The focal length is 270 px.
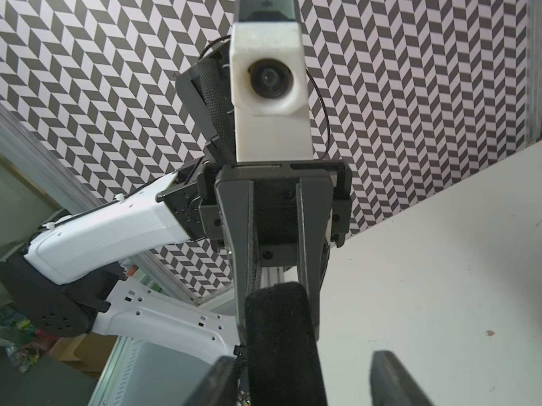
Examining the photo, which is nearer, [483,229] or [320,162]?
[320,162]

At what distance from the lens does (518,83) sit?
1.835 ft

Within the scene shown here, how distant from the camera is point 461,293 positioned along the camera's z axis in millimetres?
446

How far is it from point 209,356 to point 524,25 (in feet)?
2.682

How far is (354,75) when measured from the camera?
532 millimetres

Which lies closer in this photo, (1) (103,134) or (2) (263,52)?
(2) (263,52)

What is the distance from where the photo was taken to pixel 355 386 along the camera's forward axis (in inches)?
16.73

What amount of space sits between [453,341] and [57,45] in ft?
2.589

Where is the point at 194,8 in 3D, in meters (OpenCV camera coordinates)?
(-0.125, -0.302, 0.461)

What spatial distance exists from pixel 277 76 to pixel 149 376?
0.743 meters

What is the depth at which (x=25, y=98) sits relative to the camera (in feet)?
1.697

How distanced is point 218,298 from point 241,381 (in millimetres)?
678

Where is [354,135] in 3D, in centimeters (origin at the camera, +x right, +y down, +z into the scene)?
(18.9, -14.0, 59.0)

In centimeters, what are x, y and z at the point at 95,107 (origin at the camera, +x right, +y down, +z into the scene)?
(-32.9, -16.7, 53.0)

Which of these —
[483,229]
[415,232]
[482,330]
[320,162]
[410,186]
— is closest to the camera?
[320,162]

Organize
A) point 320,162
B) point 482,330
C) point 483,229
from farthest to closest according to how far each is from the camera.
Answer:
point 483,229, point 482,330, point 320,162

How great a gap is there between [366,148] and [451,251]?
10.45 inches

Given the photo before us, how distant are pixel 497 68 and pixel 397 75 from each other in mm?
220

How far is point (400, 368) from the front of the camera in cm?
7.8

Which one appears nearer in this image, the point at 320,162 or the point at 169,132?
the point at 320,162

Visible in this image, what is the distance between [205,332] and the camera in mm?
404

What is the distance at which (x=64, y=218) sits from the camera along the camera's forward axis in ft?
1.115

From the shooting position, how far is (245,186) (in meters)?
0.150
